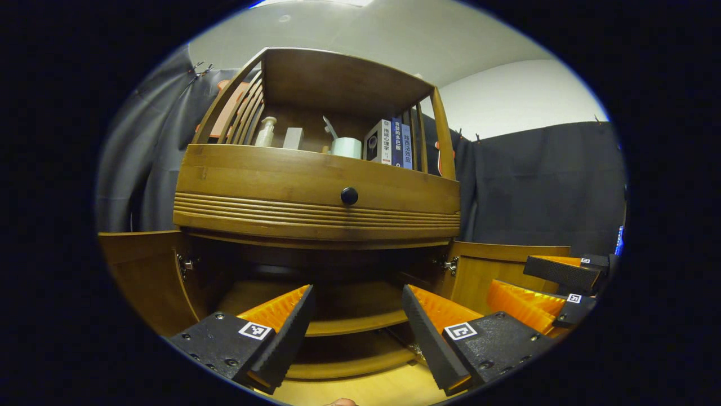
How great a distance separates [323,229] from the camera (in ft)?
0.781

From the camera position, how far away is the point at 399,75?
1.366ft

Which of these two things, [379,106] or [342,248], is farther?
[379,106]

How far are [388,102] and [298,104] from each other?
0.363m

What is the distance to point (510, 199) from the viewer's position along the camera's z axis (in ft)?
2.435

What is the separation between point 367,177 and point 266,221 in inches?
6.36

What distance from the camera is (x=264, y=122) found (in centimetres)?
44.9

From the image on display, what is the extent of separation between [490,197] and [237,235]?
3.712 ft

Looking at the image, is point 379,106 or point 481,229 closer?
point 379,106

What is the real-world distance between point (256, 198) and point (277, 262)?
390mm

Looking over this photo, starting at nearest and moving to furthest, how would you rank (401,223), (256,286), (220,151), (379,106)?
(220,151)
(401,223)
(256,286)
(379,106)

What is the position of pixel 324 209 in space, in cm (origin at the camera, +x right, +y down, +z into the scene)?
(-5.0, 0.6, 24.2)

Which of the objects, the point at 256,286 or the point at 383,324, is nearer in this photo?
the point at 383,324

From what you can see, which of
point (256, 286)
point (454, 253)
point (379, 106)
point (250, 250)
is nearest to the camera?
point (454, 253)

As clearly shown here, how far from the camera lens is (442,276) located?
35.4 centimetres

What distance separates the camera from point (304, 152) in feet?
0.790

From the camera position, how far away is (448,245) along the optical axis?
0.352 m

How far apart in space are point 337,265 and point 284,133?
58.2 centimetres

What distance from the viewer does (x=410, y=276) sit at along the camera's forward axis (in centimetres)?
46.9

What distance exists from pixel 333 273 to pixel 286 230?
1.353 ft

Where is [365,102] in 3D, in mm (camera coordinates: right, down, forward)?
(19, -450, 587)

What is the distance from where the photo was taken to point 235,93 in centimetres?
49.6

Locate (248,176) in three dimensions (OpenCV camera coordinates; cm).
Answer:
(-15.2, -4.5, 20.7)
